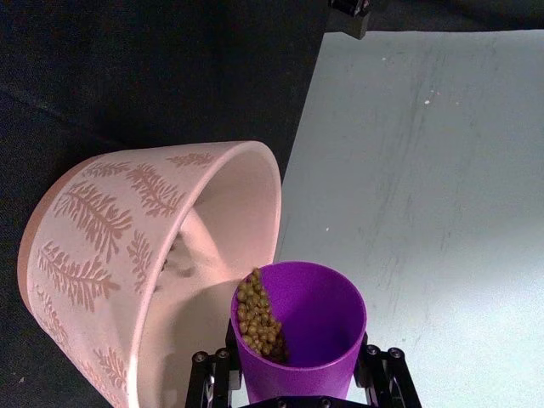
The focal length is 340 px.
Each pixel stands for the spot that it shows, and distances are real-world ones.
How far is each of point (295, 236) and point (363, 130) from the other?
0.280 metres

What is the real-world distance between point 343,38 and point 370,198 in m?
0.382

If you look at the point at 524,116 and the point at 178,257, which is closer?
the point at 178,257

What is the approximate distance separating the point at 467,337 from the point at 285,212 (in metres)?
0.440

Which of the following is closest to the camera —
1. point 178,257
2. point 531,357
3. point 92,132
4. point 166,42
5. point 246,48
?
point 92,132

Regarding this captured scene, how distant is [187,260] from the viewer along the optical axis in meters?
0.220

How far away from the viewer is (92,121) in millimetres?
156

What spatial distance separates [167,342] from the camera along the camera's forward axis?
0.192 metres

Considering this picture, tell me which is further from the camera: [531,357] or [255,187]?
[531,357]

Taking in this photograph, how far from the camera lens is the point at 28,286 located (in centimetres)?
13.4

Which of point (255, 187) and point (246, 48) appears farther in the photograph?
point (246, 48)

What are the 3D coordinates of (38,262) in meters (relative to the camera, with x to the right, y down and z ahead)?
(-0.090, 0.022, 0.129)

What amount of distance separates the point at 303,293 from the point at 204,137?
146 millimetres

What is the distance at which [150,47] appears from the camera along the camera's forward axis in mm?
178

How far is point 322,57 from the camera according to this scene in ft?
2.578

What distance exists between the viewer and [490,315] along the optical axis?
2.090ft

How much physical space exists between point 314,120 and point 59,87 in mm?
678

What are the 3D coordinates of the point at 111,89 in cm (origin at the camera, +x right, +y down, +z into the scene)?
(-7.8, -5.6, 16.2)

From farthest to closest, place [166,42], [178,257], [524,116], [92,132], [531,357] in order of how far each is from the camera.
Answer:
[524,116] → [531,357] → [178,257] → [166,42] → [92,132]

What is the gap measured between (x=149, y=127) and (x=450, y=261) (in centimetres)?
65.7

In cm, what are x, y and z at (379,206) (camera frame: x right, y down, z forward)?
(23.1, 0.5, 71.2)

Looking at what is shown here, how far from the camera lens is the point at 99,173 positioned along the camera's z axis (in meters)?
0.138

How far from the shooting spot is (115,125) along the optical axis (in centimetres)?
16.9
